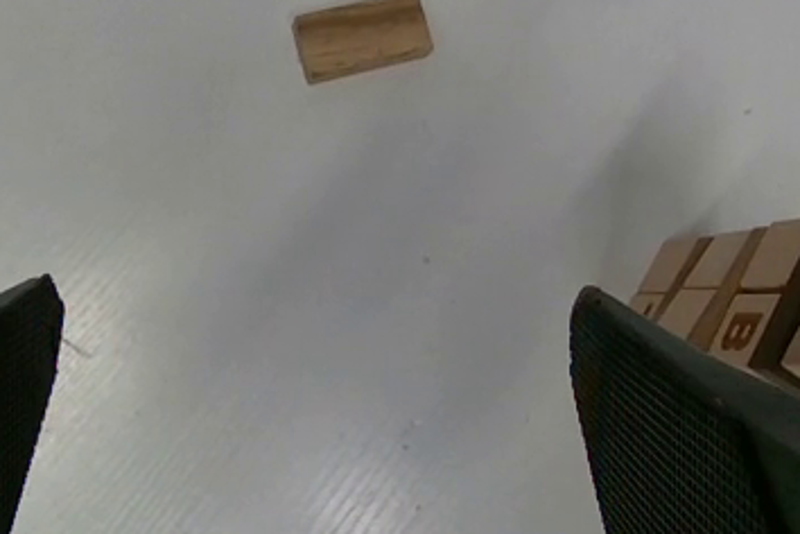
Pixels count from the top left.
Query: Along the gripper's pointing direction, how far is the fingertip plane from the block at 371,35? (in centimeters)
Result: roughly 23.1 centimeters
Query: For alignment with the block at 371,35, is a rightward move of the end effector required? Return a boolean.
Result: true
